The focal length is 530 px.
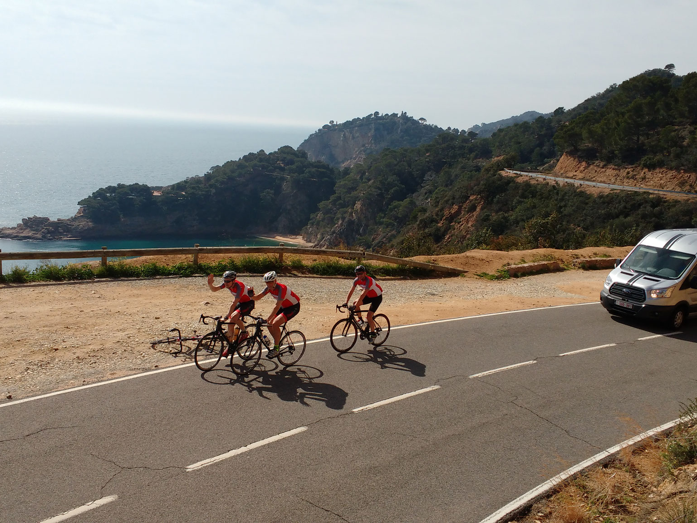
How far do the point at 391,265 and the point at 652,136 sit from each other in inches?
2166

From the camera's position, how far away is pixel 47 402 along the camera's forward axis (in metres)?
7.59

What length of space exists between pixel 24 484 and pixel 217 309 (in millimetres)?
7340

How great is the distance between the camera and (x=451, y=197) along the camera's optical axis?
68518 mm

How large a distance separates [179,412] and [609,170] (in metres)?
64.6

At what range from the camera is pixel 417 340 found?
11.1 metres

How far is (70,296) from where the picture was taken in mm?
13477

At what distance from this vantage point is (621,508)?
17.8ft

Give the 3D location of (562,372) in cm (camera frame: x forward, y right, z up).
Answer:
(955, 389, -202)

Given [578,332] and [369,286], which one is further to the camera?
[578,332]

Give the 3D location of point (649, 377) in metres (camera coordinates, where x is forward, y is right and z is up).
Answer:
(9.44, 5.40, -2.09)

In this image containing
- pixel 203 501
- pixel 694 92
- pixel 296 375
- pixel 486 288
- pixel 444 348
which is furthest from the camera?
pixel 694 92

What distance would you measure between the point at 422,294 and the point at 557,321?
4.33m

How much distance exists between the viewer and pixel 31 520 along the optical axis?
5095 millimetres

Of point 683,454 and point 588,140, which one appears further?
point 588,140

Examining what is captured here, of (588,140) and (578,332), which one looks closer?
(578,332)

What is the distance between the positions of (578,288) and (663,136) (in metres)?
49.6

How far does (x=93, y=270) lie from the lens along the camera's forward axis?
15592mm

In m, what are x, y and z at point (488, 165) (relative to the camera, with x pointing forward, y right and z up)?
(77.05, 20.53, 13.93)

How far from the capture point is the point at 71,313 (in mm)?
11880

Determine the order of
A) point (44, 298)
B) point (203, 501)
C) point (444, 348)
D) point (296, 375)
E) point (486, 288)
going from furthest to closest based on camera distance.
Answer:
point (486, 288)
point (44, 298)
point (444, 348)
point (296, 375)
point (203, 501)

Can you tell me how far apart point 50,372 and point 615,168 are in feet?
212

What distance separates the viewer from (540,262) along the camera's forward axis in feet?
70.7
